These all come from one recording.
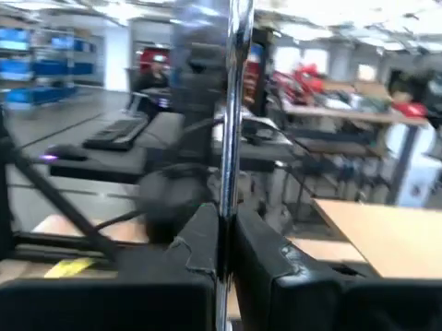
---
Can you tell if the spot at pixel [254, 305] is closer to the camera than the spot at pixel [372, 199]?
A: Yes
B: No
A: Yes

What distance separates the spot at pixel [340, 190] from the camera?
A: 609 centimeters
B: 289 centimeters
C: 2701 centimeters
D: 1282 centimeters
B: 289 centimeters

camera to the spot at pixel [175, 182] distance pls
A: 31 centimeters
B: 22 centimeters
A: 31 centimeters

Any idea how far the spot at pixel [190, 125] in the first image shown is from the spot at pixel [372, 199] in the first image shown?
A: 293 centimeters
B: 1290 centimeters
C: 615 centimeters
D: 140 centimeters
A: 293 centimeters

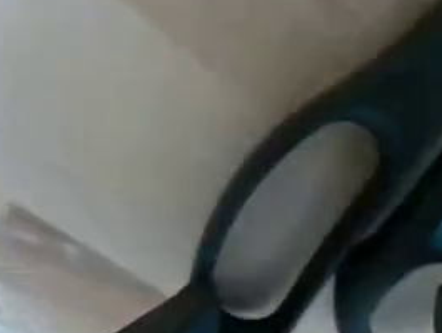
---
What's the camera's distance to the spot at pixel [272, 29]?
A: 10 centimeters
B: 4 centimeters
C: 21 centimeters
A: 10 centimeters

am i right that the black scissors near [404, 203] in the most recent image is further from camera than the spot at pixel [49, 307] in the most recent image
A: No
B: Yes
A: No

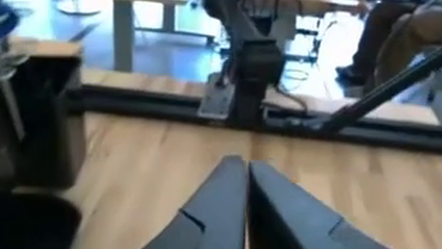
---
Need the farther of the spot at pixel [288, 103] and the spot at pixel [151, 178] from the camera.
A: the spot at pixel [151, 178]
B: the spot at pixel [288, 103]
B: the spot at pixel [288, 103]

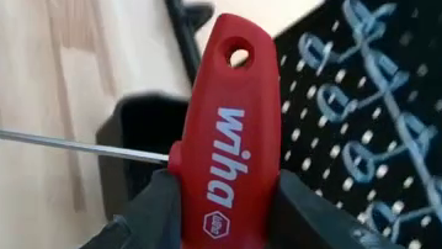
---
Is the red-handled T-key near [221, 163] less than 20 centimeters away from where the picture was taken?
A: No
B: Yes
B: Yes

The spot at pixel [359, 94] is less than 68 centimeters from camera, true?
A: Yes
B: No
A: Yes

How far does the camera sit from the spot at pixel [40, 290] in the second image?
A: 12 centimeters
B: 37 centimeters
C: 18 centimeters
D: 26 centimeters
A: 12 centimeters

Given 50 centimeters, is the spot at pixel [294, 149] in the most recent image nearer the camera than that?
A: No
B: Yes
B: Yes

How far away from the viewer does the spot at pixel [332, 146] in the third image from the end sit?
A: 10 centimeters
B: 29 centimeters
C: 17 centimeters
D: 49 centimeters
A: 10 centimeters

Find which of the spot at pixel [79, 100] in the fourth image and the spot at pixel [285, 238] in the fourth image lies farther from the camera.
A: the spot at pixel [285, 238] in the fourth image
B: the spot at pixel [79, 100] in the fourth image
B: the spot at pixel [79, 100] in the fourth image

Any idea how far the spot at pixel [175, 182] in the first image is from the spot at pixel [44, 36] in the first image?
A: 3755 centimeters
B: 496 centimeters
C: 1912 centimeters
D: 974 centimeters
B: 496 centimeters

